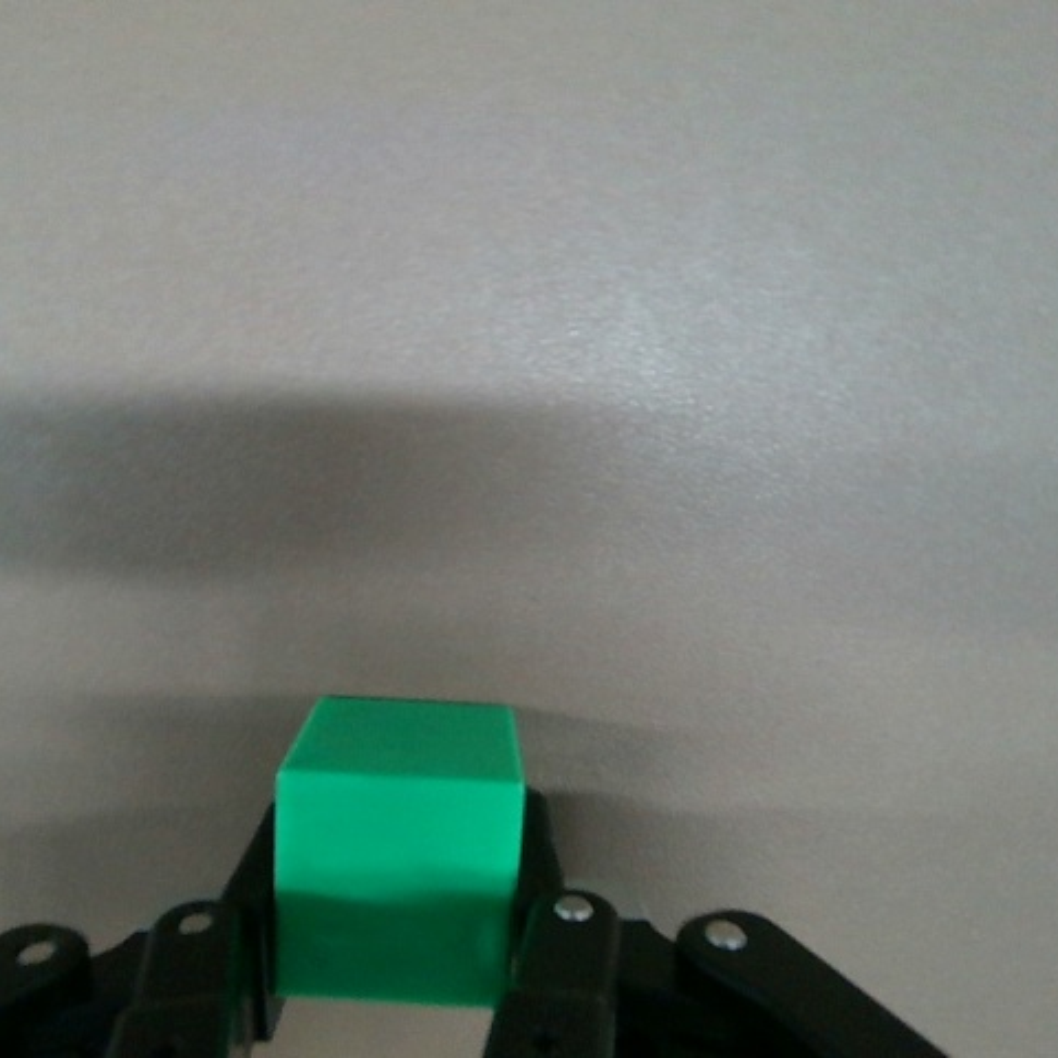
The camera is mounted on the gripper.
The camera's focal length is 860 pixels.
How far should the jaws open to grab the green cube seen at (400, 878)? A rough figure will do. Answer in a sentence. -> A gripper closing on the green cube seen at (400, 878) needs an opening of about 3 cm.
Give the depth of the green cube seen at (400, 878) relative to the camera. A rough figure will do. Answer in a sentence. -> Relative to the camera, the green cube seen at (400, 878) sits at a depth of 12 cm.
